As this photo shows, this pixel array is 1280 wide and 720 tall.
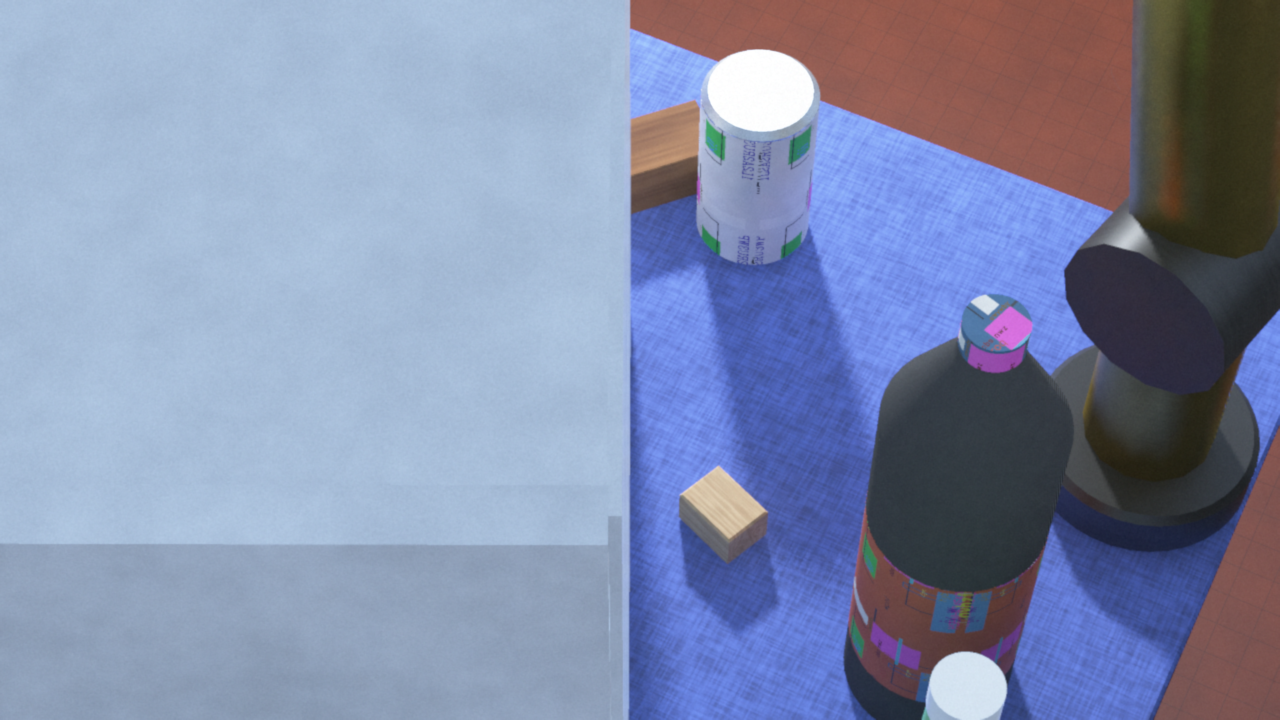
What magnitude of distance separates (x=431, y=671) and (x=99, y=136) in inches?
6.99

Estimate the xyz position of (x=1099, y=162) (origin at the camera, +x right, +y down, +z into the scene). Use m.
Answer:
(0.429, -0.184, 2.365)

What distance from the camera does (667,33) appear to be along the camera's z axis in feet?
8.049

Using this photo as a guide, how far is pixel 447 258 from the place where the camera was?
691mm

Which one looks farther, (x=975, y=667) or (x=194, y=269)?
(x=975, y=667)

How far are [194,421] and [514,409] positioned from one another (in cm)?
8.4

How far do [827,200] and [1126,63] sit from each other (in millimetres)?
1009

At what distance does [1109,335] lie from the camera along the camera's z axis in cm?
125.6

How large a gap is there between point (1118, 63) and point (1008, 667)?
4.139 ft

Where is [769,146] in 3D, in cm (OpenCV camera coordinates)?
(7.1, -11.7, 138.6)

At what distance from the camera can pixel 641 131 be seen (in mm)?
1490

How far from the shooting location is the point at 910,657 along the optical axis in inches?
48.98

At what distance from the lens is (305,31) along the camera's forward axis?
29.04 inches

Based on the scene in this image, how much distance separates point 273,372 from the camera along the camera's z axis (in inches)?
26.38

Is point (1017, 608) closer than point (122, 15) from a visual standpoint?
No

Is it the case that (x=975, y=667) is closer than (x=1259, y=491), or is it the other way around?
(x=975, y=667)

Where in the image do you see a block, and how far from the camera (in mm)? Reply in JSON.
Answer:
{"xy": [723, 514], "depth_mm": 1356}

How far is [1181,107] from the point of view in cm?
113.2
